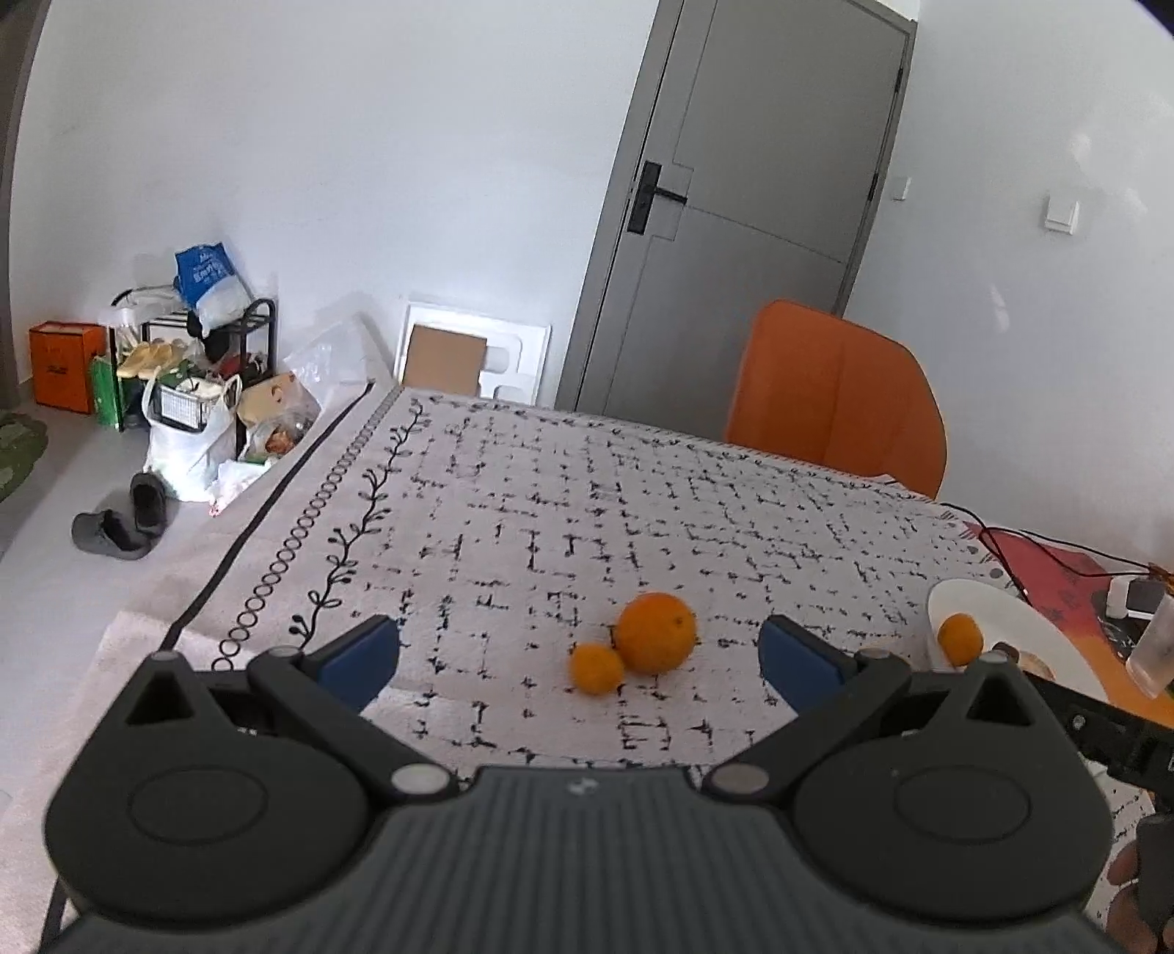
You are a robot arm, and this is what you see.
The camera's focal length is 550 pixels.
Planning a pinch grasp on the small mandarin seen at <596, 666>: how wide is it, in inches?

approximately 1.0in

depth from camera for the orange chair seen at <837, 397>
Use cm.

approximately 84.6cm

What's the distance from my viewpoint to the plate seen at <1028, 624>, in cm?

approximately 33.5cm

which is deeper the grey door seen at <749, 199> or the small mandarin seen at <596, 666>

the grey door

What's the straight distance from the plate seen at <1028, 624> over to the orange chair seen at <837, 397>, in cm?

approximately 58.1cm

